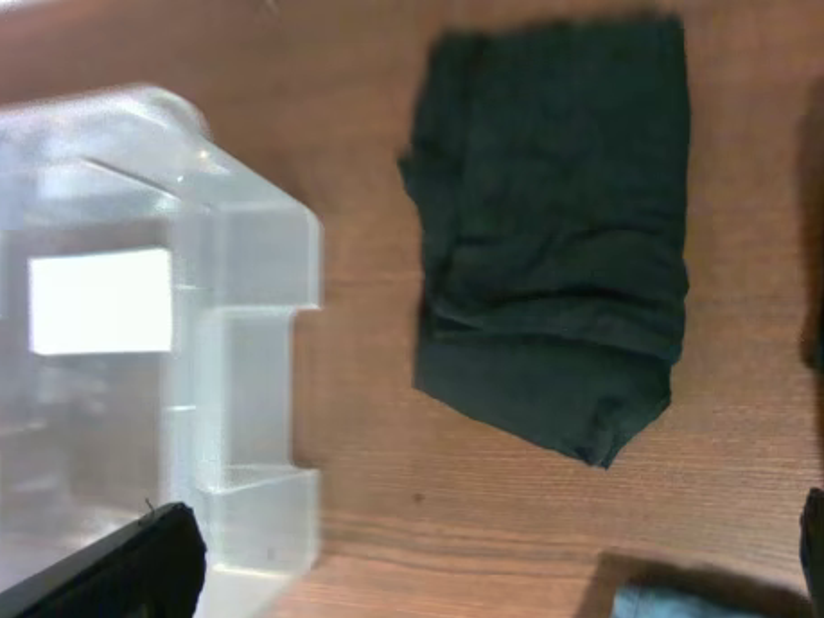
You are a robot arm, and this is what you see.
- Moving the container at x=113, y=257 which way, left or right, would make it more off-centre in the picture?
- left
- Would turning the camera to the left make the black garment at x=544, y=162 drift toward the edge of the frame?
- yes
